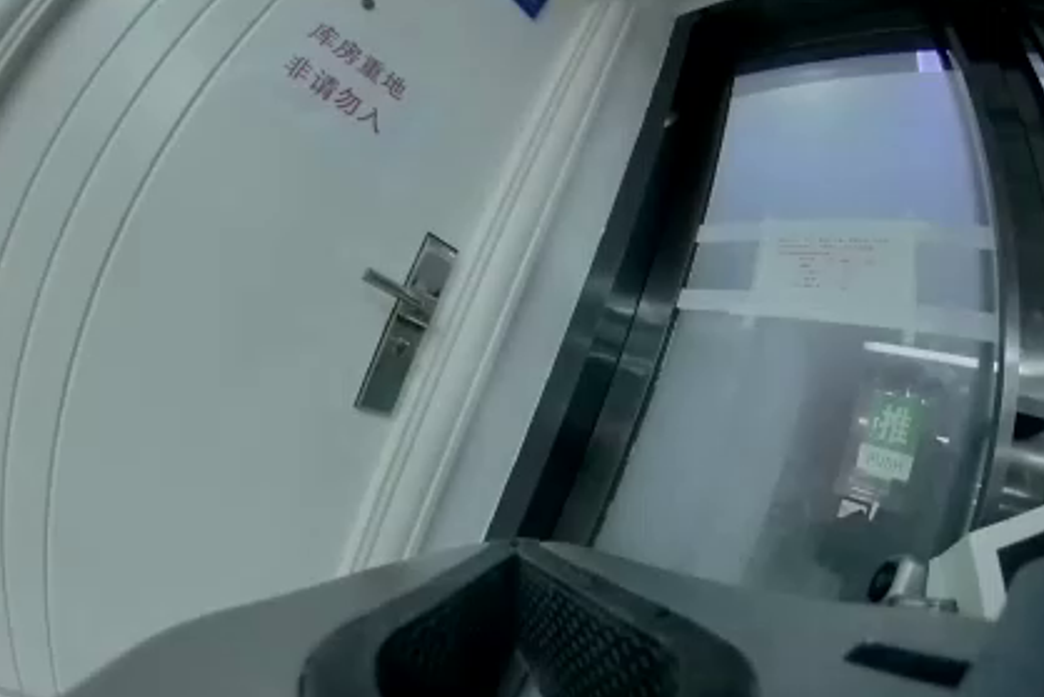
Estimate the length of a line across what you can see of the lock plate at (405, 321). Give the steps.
True size ≈ 31.1 cm
Opposite edges: (355, 401), (422, 237)
Apparent size = √((422 - 355)² + (401 - 237)²) = 177 px
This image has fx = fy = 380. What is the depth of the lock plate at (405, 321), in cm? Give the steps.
Depth = focal length × true size / apparent size = 380 × 31.1 / 177 = 66.8 cm
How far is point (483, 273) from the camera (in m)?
0.694
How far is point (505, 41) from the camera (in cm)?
67.4
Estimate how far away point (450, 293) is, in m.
0.687
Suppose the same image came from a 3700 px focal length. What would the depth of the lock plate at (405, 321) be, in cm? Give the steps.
Depth = focal length × true size / apparent size = 3700 × 31.1 / 177 = 650.1 cm
